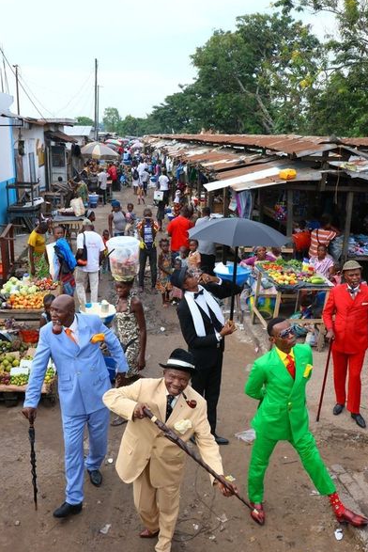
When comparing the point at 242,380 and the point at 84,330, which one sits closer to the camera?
the point at 84,330

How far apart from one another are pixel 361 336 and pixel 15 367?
4352mm

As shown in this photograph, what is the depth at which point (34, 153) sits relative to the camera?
774 inches

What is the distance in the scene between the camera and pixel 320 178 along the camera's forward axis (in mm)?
8855

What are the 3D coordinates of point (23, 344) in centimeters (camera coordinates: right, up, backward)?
(-236, -101, -704)

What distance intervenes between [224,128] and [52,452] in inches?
1424

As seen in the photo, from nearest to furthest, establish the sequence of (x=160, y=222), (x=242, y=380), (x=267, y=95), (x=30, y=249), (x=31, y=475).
1. (x=31, y=475)
2. (x=242, y=380)
3. (x=30, y=249)
4. (x=160, y=222)
5. (x=267, y=95)

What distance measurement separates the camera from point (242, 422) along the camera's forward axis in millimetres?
5614

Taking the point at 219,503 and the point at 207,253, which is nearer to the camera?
the point at 219,503

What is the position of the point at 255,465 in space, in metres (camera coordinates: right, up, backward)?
(0.59, -1.56, -3.87)

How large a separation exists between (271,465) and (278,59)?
33.7 metres

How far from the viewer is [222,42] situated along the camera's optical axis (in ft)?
109

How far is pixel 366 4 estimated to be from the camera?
17.9 m

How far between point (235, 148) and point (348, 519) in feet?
45.8

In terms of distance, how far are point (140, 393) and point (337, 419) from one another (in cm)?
331

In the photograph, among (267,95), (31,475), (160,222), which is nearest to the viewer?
(31,475)

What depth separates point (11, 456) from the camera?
4.91 metres

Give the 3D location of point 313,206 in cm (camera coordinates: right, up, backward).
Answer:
(300, 161, -1106)

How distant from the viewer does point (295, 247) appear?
954 cm

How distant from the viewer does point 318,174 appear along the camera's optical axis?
351 inches

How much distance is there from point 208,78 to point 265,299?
101 feet

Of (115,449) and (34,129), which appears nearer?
(115,449)

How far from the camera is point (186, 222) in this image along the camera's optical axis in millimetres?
10656
